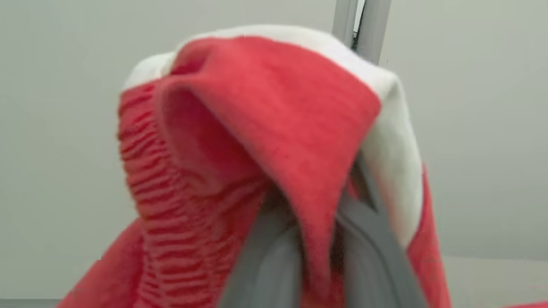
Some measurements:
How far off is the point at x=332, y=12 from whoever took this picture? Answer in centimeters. Looks like 58.7 cm.
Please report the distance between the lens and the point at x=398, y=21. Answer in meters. Somewhere near 0.595 m.
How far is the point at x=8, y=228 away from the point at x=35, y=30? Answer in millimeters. It comes to 298 mm.
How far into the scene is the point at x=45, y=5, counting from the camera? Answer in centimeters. Roughly 56.2 cm.
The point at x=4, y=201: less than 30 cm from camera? no
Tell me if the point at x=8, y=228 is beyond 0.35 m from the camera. yes
